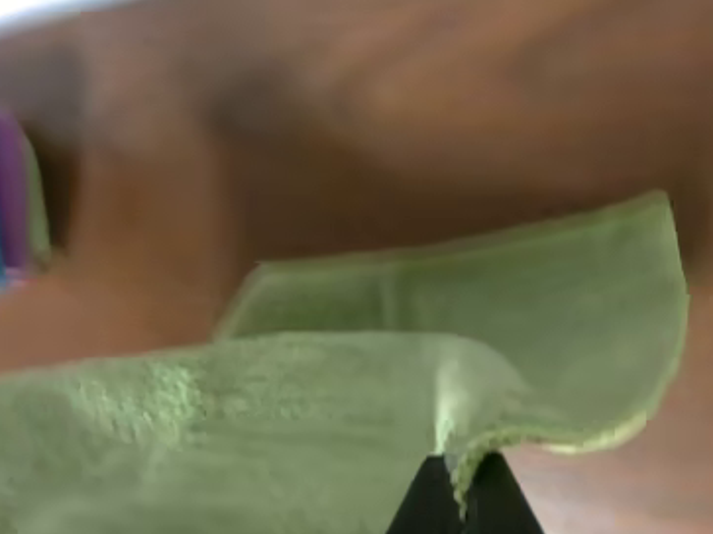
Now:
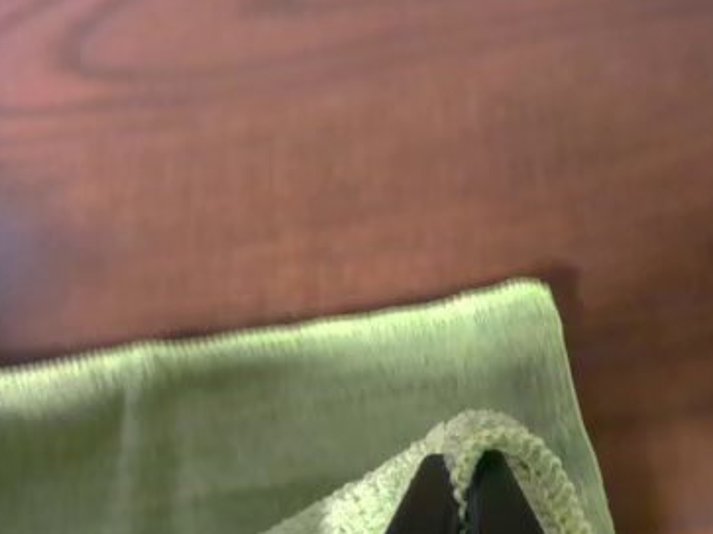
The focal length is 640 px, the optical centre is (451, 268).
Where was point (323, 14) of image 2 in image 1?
[563, 99]
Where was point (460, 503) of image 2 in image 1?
on the gripper
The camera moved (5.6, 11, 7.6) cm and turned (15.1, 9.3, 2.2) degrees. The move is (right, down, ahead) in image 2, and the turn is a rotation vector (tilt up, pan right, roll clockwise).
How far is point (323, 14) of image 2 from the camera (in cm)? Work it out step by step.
Match in image 1: (563, 99)
Lens distortion: small
Without the rotation = (563, 99) rotated by (-15.1, -9.3, -2.2) degrees = (452, 271)
Parallax in y = 271 - 14 = 257 px
Pixels from centre = 271 - 268 = 3 px
Depth = (focal length * move down - pixels from centre * move ahead) / parallax = (640 * 11 - 3 * 7.6) / 257 = (7040 - 22.8) / 257 = 7017.2 / 257 = 27.3 cm
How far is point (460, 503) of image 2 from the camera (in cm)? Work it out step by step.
Match in image 1: it moves with the camera, so can't triangulate
Depth by eye ≈ 7.8 cm
